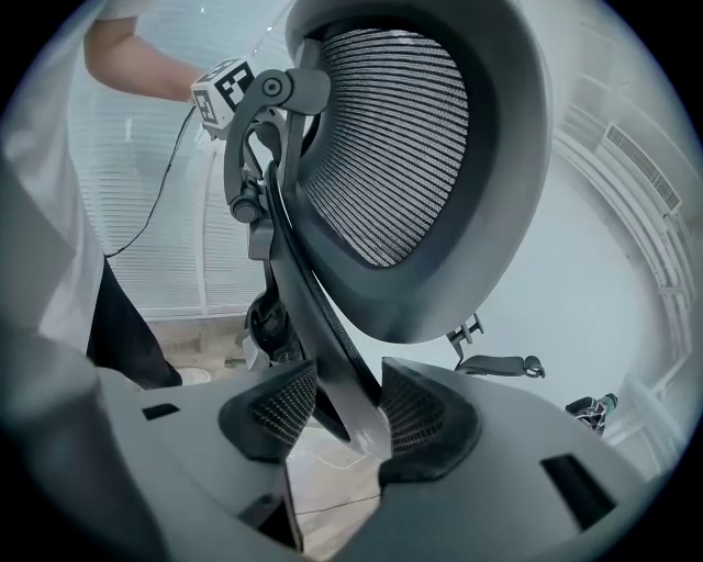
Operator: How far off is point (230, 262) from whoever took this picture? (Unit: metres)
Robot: 0.660
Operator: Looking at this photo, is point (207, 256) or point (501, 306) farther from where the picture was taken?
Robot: point (501, 306)
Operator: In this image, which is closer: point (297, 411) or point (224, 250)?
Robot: point (297, 411)
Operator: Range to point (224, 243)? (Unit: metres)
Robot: 0.574
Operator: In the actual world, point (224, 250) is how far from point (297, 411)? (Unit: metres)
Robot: 0.750
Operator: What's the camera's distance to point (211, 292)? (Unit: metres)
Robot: 0.707
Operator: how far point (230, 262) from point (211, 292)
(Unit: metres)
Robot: 0.227
